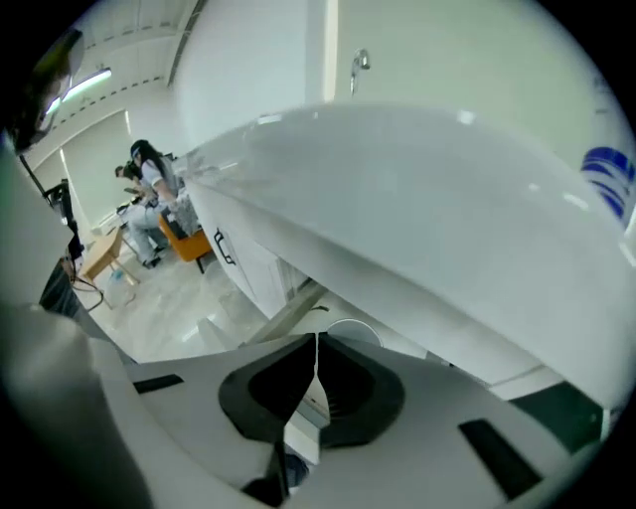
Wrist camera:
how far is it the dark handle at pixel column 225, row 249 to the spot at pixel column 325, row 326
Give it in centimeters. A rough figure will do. About 38cm.
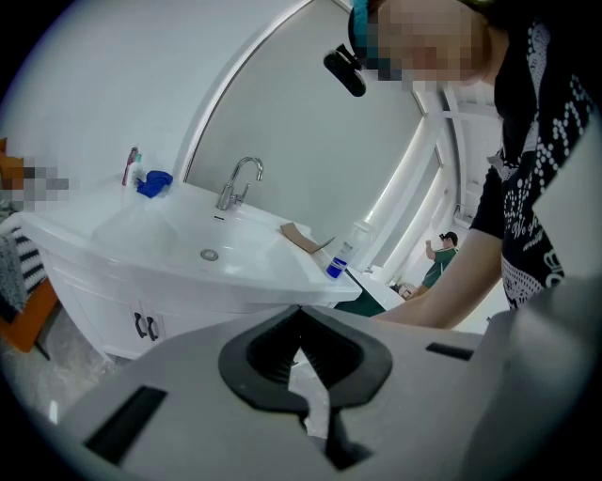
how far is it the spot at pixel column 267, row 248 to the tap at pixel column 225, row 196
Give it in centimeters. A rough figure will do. About 30cm.
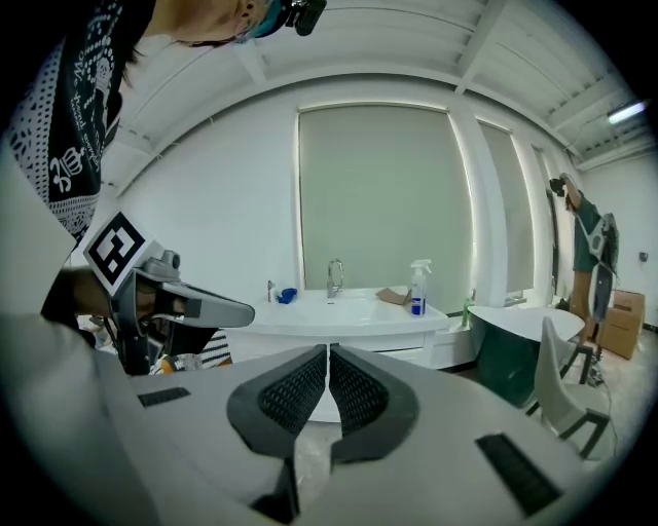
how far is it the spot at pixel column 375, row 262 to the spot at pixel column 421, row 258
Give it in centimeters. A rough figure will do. About 40cm.
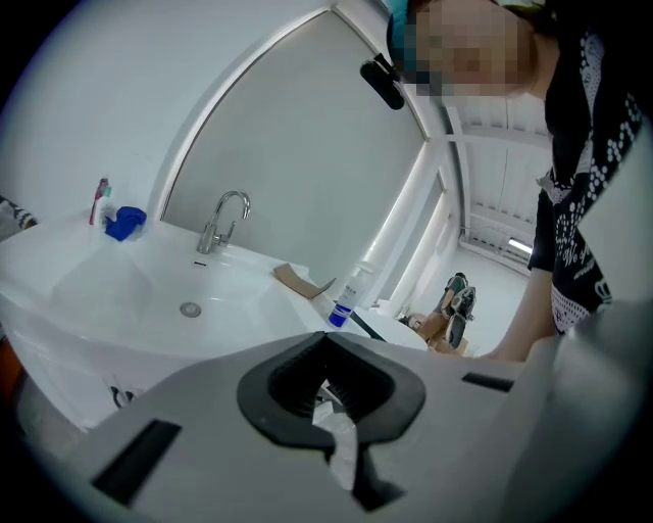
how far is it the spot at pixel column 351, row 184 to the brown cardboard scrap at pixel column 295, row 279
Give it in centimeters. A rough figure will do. About 81cm.
